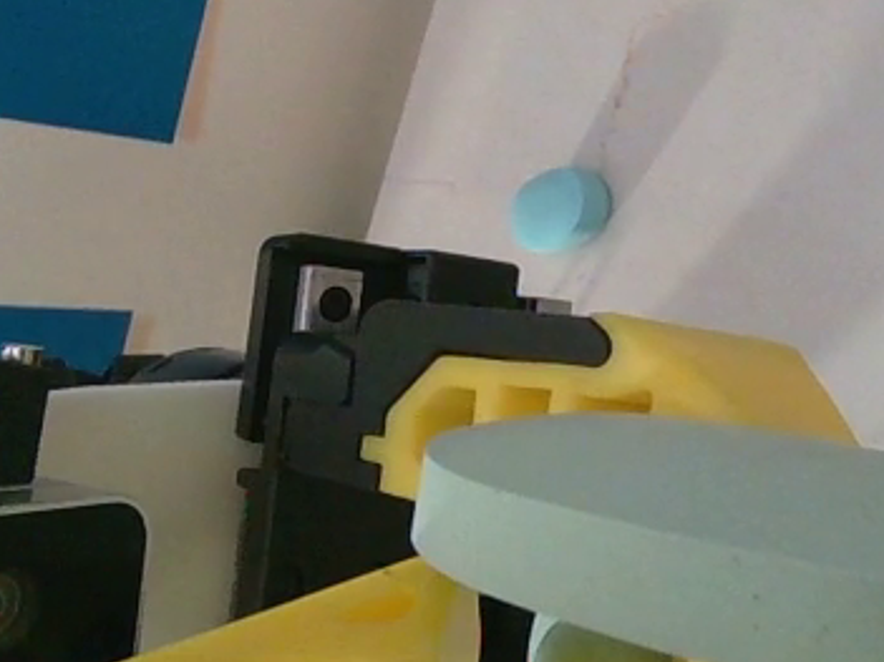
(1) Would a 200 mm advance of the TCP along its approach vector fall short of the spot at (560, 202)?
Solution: yes
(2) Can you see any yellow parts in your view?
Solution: Yes, there are yellow parts in view.
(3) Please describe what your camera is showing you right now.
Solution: A yellow and black mechanism sits beside a large pale grey-green rounded object, with a small light-blue round piece on a pale surface and blue patches on a cream background.
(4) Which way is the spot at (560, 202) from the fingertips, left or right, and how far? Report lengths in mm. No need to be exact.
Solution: left 6 mm
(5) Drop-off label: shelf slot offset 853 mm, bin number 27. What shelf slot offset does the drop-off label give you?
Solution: The label gives a shelf slot offset of 853 mm.
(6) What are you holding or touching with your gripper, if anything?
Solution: A pale grey-green rounded object, it seems.
